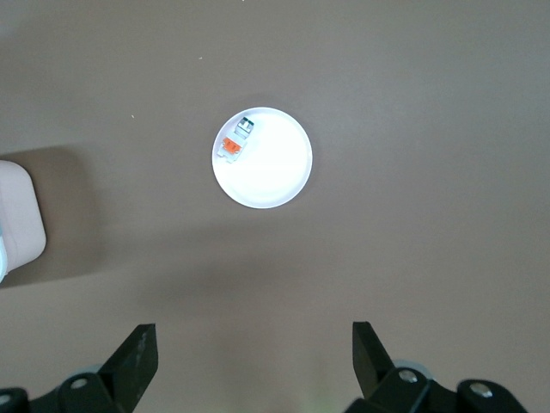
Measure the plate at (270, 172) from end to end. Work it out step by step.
Real span: about 18.3 cm
Edges: (262, 107), (262, 207)
Span in pixels = 207 - 107 = 100 px
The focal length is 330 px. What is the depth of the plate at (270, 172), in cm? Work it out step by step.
Distance = focal length * real span / span in pixels = 330 * 18.3 / 100 = 60.4 cm
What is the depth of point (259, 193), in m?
0.631
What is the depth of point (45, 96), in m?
0.624
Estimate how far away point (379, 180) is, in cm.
62.9
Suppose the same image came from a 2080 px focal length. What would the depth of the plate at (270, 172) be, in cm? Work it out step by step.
Distance = focal length * real span / span in pixels = 2080 * 18.3 / 100 = 380.6 cm
